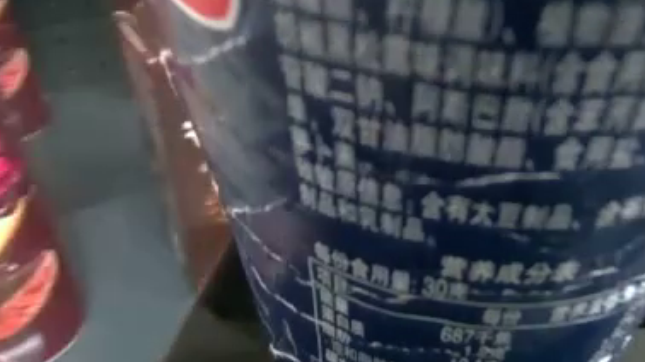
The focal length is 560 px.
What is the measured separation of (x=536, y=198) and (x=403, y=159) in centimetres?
1.0

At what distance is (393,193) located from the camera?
0.141ft

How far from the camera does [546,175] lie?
3.9cm

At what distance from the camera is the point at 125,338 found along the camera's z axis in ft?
0.894

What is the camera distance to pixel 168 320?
281mm

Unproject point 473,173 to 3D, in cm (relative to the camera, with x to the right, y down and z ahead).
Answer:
(1.1, -0.1, 4.0)

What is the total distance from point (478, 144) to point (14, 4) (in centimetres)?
39.6

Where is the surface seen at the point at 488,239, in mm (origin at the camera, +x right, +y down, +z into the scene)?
(13, 5, 44)

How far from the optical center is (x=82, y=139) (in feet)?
1.197

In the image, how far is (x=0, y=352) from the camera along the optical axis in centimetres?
22.8

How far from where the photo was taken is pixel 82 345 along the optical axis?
0.878ft

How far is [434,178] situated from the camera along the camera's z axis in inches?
1.60

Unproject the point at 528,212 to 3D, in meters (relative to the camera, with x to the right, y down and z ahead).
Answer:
(0.016, 0.002, 0.042)

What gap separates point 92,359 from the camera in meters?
0.263
